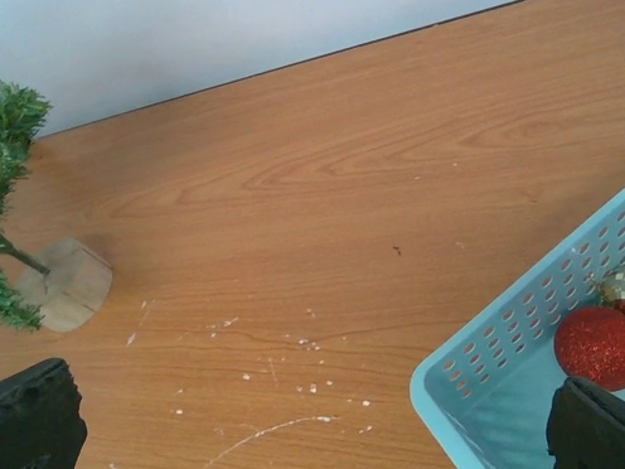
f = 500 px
How much farther from the camera is pixel 208,235 than pixel 342,342?
[A] 13.7 centimetres
[B] 44.7 centimetres
[C] 24.8 centimetres
Answer: [A]
Check which of pixel 407,266 and pixel 221,254 is farther from the camera.
[A] pixel 221,254
[B] pixel 407,266
Answer: [A]
How far is it from pixel 148,289 over to pixel 407,266?
[A] 28.1 centimetres
[B] 11.4 centimetres
[C] 17.9 centimetres
[D] 7.3 centimetres
Answer: [A]
From the camera, how far is pixel 391,92?
[A] 53.5 centimetres
[B] 102.3 centimetres
Answer: [A]
Estimate the distance from the camera to pixel 222,88.
[A] 171.8 centimetres
[B] 108.9 centimetres
[C] 69.0 centimetres
[D] 271.2 centimetres
Answer: [C]
